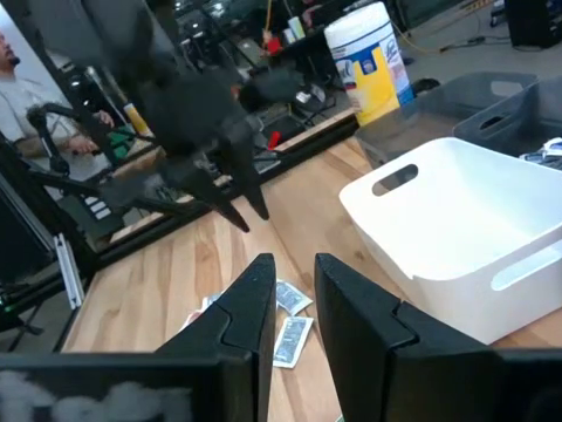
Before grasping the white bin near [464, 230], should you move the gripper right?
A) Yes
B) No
A) Yes
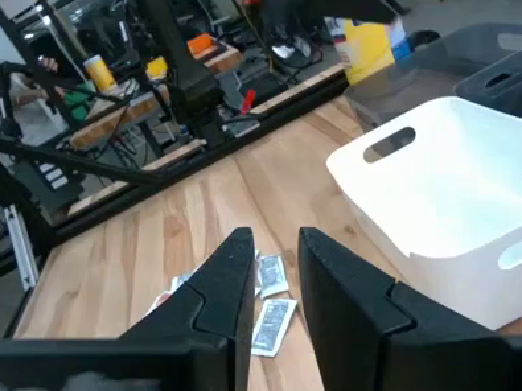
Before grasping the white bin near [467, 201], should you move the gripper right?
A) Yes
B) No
A) Yes
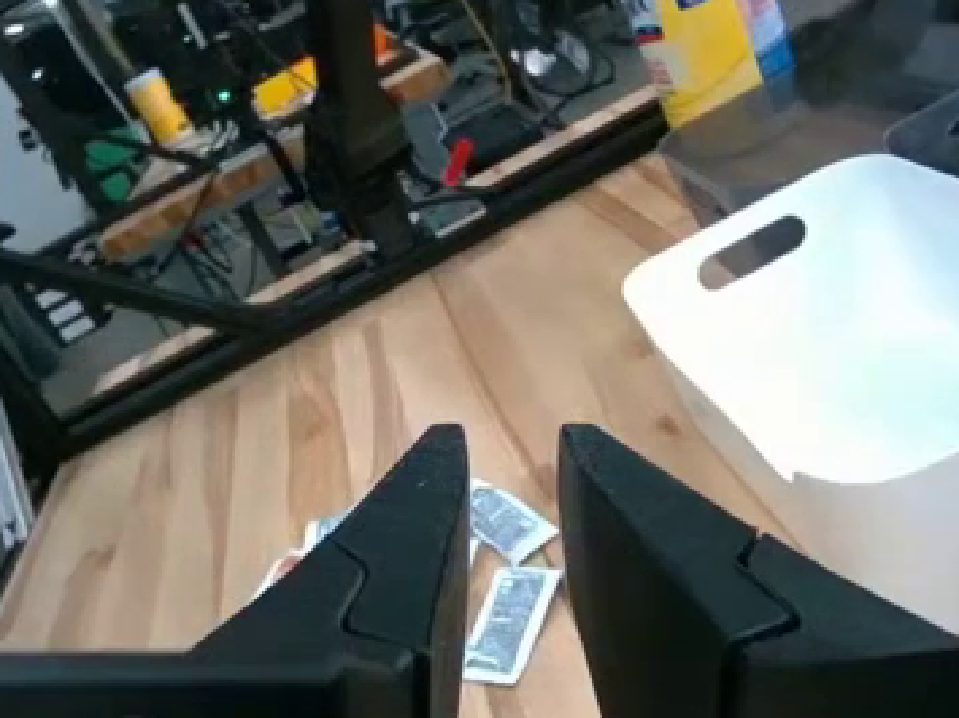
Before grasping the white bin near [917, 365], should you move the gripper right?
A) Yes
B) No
A) Yes
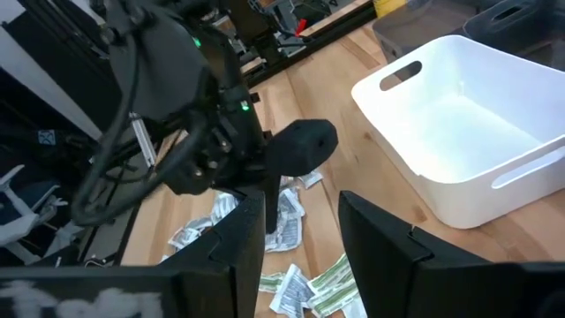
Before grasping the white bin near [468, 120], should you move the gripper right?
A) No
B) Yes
B) Yes
